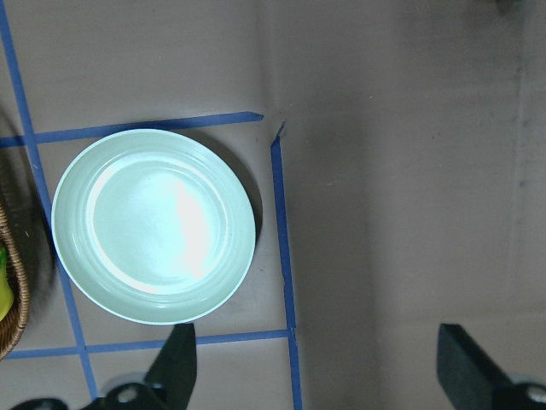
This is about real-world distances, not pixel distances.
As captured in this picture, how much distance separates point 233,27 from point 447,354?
324 mm

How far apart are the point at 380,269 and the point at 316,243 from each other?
7.6 centimetres

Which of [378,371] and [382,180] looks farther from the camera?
[378,371]

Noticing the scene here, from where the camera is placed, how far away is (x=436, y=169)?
1.302 feet

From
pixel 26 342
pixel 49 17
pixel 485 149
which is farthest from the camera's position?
pixel 26 342

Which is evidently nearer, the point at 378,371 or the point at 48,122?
the point at 48,122

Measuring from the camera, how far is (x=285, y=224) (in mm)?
413

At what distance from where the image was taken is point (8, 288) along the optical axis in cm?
39.2

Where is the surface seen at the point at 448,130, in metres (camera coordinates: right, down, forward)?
(0.163, -0.072, 0.386)

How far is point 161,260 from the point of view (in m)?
0.415

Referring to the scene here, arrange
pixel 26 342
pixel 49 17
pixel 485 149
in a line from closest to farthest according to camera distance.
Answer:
pixel 49 17
pixel 485 149
pixel 26 342

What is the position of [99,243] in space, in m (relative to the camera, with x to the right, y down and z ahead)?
(-0.184, 0.039, 0.405)

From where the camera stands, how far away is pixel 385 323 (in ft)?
1.469

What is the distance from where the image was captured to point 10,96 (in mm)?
373

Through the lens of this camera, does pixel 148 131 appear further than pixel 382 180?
No

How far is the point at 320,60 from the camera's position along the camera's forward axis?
0.366m

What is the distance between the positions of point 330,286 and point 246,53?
25.2cm

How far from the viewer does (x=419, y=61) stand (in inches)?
14.47

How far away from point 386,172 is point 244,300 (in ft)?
0.666

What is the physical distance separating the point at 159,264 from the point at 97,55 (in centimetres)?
20.9

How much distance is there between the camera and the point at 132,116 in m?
0.380

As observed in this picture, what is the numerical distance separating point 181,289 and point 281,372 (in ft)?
0.514

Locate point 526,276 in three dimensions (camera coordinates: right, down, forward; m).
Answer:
(0.268, 0.078, 0.433)
